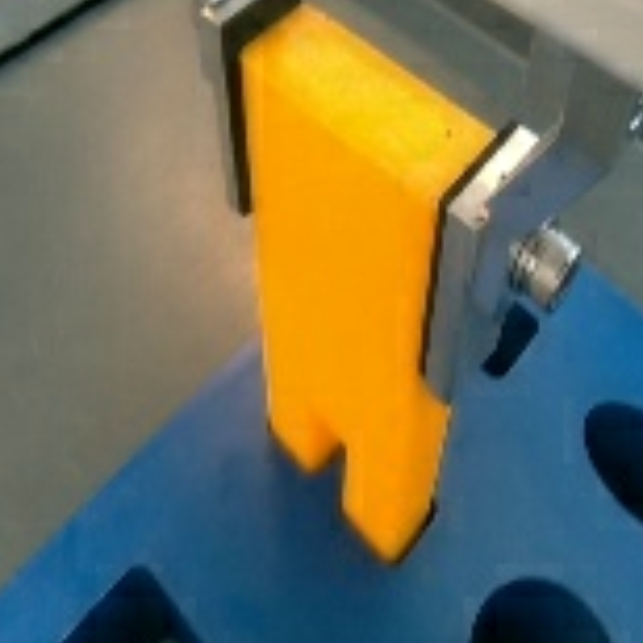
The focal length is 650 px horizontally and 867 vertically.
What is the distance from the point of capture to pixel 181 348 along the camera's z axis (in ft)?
0.924

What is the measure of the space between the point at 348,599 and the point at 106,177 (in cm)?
22.1

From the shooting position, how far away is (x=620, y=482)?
235 millimetres

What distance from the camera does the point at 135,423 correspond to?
0.262 meters

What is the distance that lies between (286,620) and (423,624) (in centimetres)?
3.8

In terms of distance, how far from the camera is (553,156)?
0.098m

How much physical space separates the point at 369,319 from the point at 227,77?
46mm

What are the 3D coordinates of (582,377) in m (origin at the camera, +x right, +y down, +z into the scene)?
(0.088, 0.015, 0.220)

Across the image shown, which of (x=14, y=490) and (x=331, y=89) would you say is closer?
(x=331, y=89)

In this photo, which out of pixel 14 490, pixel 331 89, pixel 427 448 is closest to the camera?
pixel 331 89

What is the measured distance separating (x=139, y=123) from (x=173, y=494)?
20.4cm

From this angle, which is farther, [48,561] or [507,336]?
[507,336]

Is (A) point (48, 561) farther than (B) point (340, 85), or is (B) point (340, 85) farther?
(A) point (48, 561)

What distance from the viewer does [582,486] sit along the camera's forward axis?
0.200 metres

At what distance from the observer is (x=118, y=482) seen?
0.640ft

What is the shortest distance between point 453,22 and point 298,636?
1.056 ft

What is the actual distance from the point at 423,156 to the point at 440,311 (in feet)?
0.068

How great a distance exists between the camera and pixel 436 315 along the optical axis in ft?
0.394

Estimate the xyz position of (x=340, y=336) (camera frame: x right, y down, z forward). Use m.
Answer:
(0.004, 0.003, 0.148)

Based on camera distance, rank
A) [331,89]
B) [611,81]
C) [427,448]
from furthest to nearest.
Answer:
[427,448]
[331,89]
[611,81]

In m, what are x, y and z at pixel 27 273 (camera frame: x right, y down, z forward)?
(-0.135, -0.016, 0.299)

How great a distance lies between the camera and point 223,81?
13.3cm

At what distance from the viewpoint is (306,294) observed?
151mm
